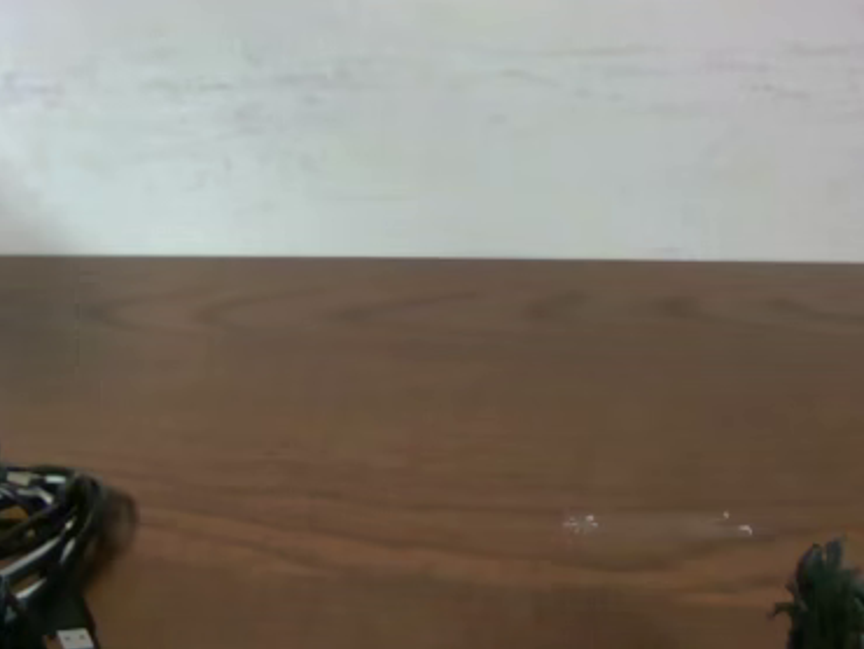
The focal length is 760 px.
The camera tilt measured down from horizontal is 28°.
